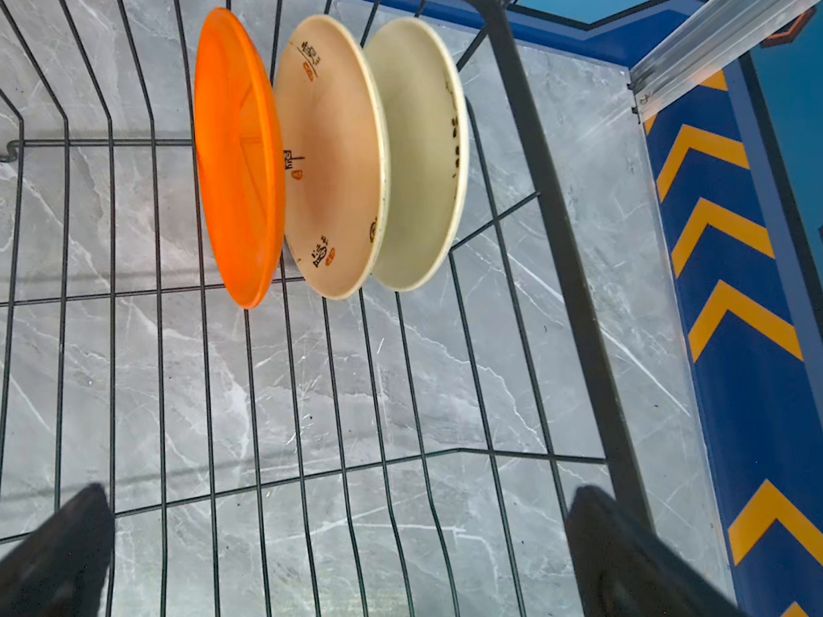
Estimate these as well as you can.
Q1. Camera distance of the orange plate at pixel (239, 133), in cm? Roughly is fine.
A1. 27 centimeters

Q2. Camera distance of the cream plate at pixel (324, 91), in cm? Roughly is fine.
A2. 27 centimeters

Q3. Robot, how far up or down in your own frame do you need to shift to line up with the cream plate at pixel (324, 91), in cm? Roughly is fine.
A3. 5 centimeters up

